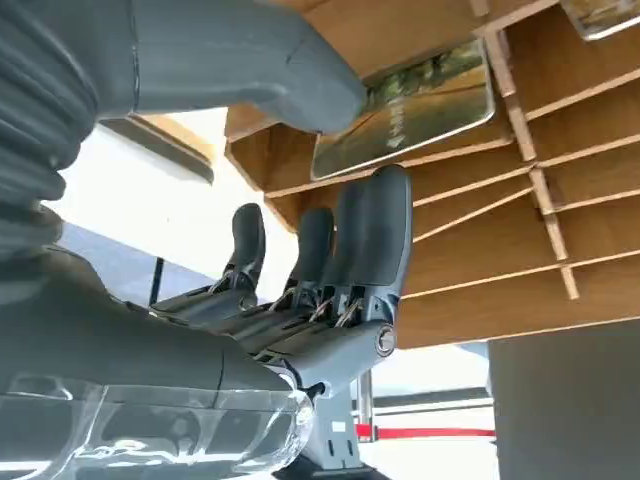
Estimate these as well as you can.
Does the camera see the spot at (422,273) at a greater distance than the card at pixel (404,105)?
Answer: Yes
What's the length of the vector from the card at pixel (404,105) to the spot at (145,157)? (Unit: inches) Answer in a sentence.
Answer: The estimated distance from the spot at (145,157) to the card at pixel (404,105) is 7.7 inches.
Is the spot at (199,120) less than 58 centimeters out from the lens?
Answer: Yes
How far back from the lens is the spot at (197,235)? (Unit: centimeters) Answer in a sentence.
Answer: Relative to the camera, the spot at (197,235) sits at a depth of 40.7 centimeters.
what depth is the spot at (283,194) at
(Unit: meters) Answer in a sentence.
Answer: The distance between the lens and the spot at (283,194) is 0.184 meters.
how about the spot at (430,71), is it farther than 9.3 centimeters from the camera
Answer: Yes
